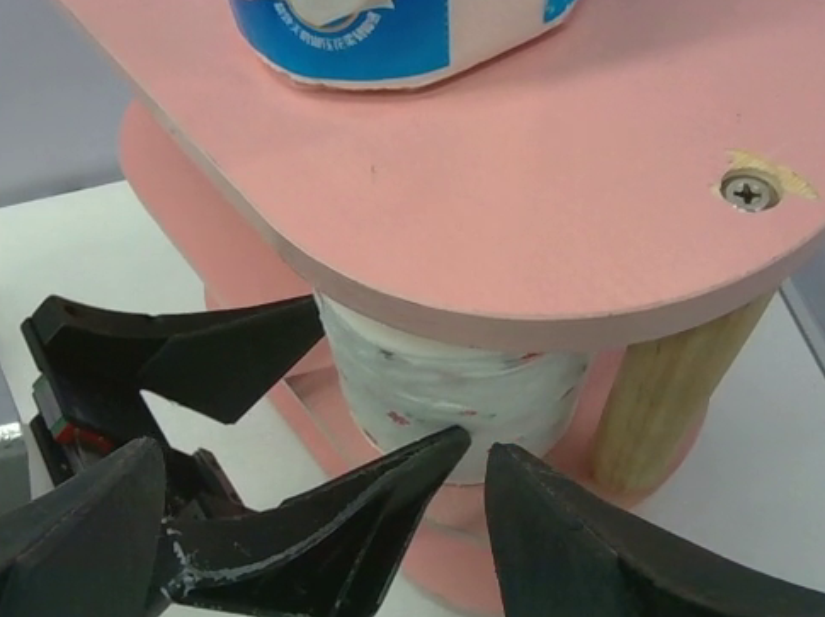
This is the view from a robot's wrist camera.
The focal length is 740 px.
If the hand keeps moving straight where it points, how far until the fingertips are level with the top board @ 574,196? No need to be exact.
6 centimeters

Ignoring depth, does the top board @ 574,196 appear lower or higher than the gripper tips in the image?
higher

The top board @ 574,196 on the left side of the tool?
no

